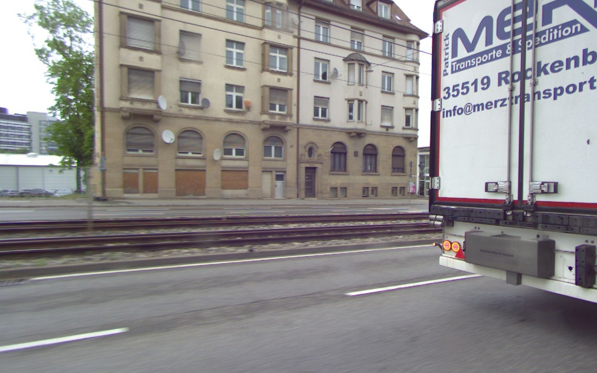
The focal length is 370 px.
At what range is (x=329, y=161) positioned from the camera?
110 feet

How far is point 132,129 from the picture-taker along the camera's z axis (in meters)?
25.8

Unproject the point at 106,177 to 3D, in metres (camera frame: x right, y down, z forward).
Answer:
(-12.45, -0.55, 24.83)

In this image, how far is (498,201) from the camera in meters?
3.44

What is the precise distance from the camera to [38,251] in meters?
7.33

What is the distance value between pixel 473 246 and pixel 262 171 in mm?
26954

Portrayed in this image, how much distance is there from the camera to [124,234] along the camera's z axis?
8972 millimetres

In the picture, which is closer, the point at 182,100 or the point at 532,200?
the point at 532,200

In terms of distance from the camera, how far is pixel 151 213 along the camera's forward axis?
51.4 feet

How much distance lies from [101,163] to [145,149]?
3.14 m

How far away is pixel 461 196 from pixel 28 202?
2319 cm

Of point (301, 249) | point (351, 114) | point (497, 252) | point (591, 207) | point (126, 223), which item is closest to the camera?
point (591, 207)

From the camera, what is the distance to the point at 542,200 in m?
3.11

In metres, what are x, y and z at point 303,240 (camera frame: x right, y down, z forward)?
(0.13, 1.28, 9.17)

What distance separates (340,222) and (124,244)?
672 cm

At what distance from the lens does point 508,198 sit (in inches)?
132

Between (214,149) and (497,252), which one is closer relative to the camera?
(497,252)

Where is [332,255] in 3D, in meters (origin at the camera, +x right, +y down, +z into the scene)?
(0.74, 1.42, 7.96)

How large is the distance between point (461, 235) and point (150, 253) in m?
5.79

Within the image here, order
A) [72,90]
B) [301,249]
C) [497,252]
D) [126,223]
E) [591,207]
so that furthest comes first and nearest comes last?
[72,90] → [126,223] → [301,249] → [497,252] → [591,207]

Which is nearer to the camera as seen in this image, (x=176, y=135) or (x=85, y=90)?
(x=176, y=135)

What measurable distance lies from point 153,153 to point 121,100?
3848mm

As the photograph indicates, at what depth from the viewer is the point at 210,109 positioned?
1097 inches
